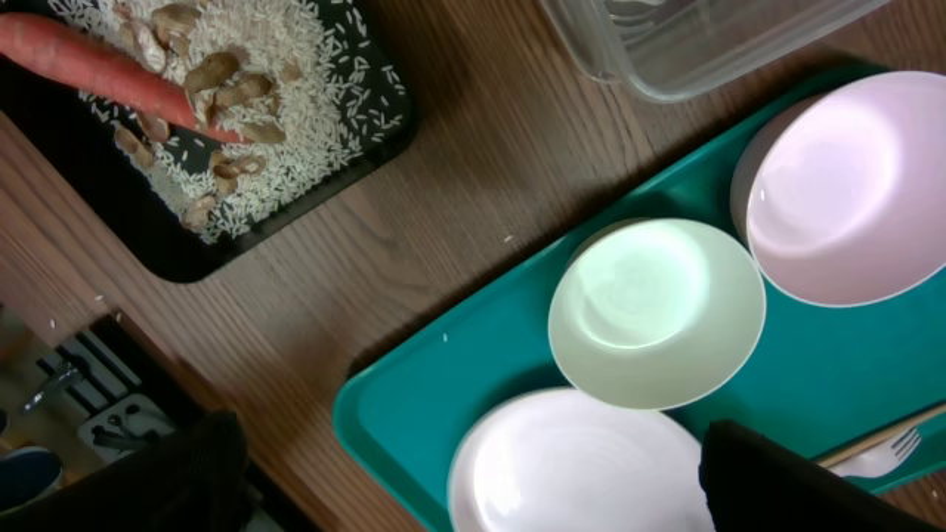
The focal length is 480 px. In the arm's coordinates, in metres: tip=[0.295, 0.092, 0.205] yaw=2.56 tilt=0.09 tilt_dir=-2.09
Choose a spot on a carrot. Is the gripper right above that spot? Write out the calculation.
Carrot: pixel (50, 49)
Where the gripper would land: (476, 197)
Offset right in the image ≈ -0.222 m
Offset up in the image ≈ 0.081 m
Image right, in the arm's axes = (cos(yaw), sin(yaw)) = (cos(2.56), sin(2.56)) = (-0.836, 0.549)
Image up, in the arm's axes = (-sin(yaw), cos(yaw)) = (-0.549, -0.836)
Move = offset right * image right + offset up * image up = -0.222 * (-0.836, 0.549) + 0.081 * (-0.549, -0.836) = (0.141, -0.190) m
Goal = tip + move = (0.295, 0.092) + (0.141, -0.190) = (0.436, -0.098) m
Length of the move = sqrt(0.141^2 + (-0.190)^2) = 0.237 m
Lined up (within 0.02 m)? 0.237 >= 0.02, so no
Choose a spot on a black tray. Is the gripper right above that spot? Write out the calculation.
Black tray: pixel (40, 104)
Where the gripper would land: (476, 197)
Offset right in the image ≈ -0.250 m
Offset up in the image ≈ 0.054 m
Image right, in the arm's axes = (cos(yaw), sin(yaw)) = (cos(2.56), sin(2.56)) = (-0.836, 0.549)
Image up, in the arm's axes = (-sin(yaw), cos(yaw)) = (-0.549, -0.836)
Move = offset right * image right + offset up * image up = -0.250 * (-0.836, 0.549) + 0.054 * (-0.549, -0.836) = (0.179, -0.182) m
Goal = tip + move = (0.295, 0.092) + (0.179, -0.182) = (0.474, -0.090) m
Length of the move = sqrt(0.179^2 + (-0.182)^2) = 0.255 m
Lined up (within 0.02 m)? 0.255 >= 0.02, so no
